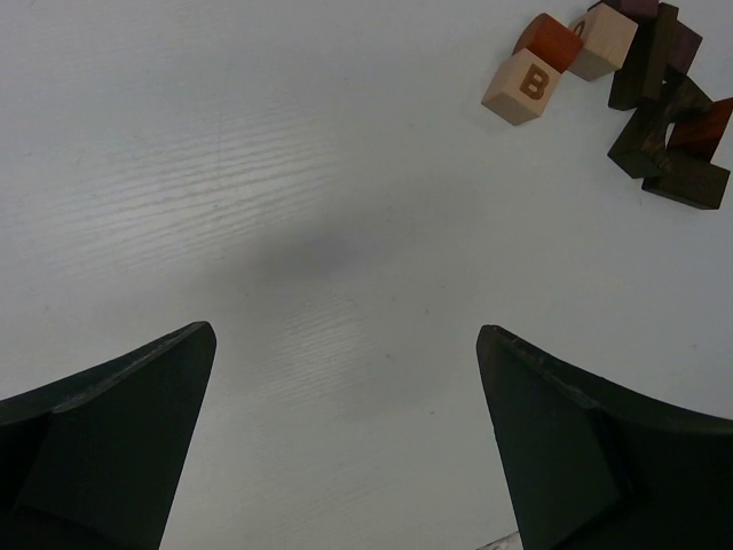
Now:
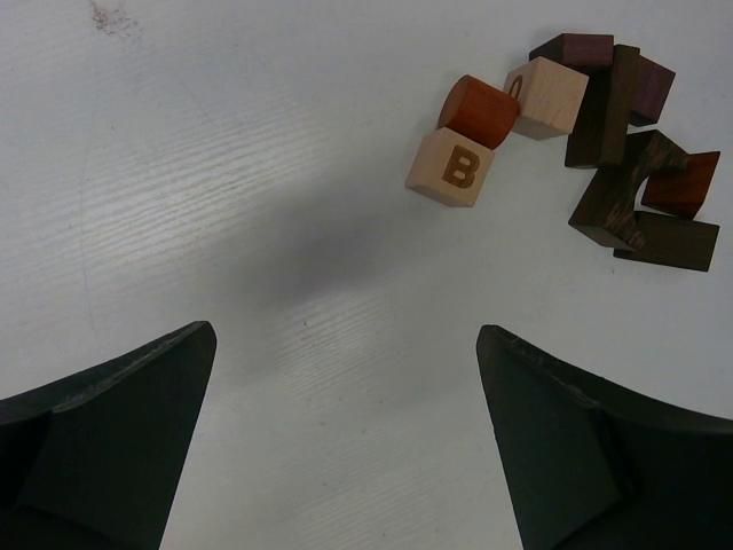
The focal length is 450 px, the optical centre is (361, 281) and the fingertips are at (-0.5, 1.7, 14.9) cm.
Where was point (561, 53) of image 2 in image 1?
[619, 3]
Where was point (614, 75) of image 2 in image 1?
[657, 27]
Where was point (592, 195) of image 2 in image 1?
[629, 130]
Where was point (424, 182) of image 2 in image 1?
[505, 90]
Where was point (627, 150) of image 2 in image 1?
[661, 94]
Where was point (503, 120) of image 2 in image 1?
[569, 51]
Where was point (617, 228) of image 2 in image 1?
[652, 152]
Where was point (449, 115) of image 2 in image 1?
[527, 41]
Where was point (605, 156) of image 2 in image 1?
[646, 91]
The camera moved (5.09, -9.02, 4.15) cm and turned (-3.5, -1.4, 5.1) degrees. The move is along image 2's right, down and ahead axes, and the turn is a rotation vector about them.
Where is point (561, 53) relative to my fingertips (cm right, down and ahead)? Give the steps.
Match in image 1: (619, 3)
Lens distortion: small
Corrected for the turn = (619, 3) rotated by (3.5, 1.4, -5.1) degrees = (617, -65)
Disparity in y = -65 - 53 = -118 px
Pixels from centre = -65 - 281 = -346 px
Depth = (focal length * move down - pixels from centre * move ahead) / disparity = (450 * (-9.02) - (-346) * 4.15) / (-118) = (-4059 - (-1435.9)) / (-118) = -2623.1 / (-118) = 22.2 cm
Right of the camera ≈ 10.0 cm
Down from the camera ≈ -11.5 cm
From the fingertips = (right, down, depth) - fingertips = (10.0, -11.5, 22.2) - (-0.5, 1.7, 14.9) = (10.5, -13.2, 7.3) cm
If I closed now, would that point be between the fingertips? no
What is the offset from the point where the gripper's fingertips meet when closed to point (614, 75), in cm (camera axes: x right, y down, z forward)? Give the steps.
Match in image 1: (657, 27)
Lens distortion: small
Corrected for the turn = (657, 27) rotated by (3.5, 1.4, -5.1) degrees = (659, -43)
Disparity in y = -43 - 75 = -118 px
Pixels from centre = -43 - 281 = -324 px
Depth = (focal length * move down - pixels from centre * move ahead) / disparity = (450 * (-9.02) - (-324) * 4.15) / (-118) = (-4059 - (-1344.6)) / (-118) = -2714.4 / (-118) = 23.0 cm
Right of the camera ≈ 13.1 cm
Down from the camera ≈ -10.8 cm
From the fingertips = (right, down, depth) - fingertips = (13.1, -10.8, 23.0) - (-0.5, 1.7, 14.9) = (13.6, -12.5, 8.1) cm
If I closed now, would that point be between the fingertips? no
